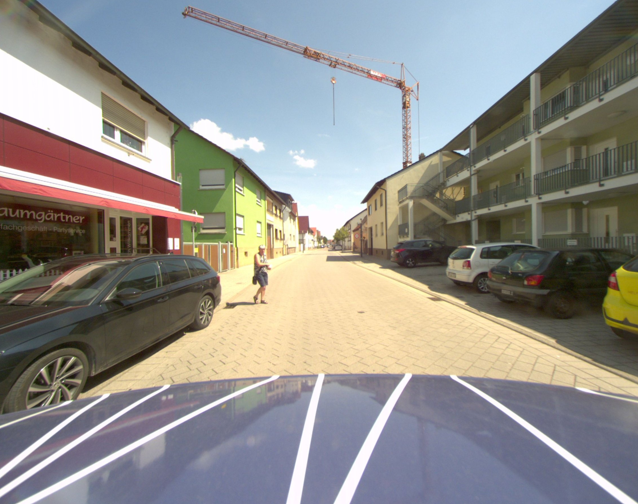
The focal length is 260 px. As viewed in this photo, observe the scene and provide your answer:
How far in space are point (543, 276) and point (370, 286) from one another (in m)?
6.09

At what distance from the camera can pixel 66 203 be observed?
180 inches

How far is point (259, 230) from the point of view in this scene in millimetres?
23742

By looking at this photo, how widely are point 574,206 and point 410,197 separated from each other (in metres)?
12.0

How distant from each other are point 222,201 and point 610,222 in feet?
65.4

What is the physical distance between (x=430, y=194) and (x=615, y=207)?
11.5 meters

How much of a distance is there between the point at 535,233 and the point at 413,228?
26.1 ft

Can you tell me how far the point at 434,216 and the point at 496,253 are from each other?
1621 cm

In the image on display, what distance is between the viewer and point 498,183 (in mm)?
18126

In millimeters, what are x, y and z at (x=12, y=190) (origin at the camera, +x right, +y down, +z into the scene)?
(-4509, -902, 3821)

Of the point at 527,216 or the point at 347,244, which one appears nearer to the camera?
the point at 527,216

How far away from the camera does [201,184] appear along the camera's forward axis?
17041 mm

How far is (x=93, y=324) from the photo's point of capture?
2.86 meters

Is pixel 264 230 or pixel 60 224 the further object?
pixel 264 230

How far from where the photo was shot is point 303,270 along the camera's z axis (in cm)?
1681

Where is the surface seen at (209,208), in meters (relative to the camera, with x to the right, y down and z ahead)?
(-7.16, -2.85, 16.88)

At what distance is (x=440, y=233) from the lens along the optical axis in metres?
22.2

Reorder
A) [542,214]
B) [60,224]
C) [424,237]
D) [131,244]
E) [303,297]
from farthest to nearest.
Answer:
1. [424,237]
2. [542,214]
3. [131,244]
4. [303,297]
5. [60,224]

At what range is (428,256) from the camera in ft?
49.1

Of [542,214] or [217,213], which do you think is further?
[217,213]

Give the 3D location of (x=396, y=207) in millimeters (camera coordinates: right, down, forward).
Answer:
(6907, -3947, 22793)

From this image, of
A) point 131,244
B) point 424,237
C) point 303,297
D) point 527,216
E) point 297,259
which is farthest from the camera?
point 297,259

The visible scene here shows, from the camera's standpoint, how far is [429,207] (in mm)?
20165
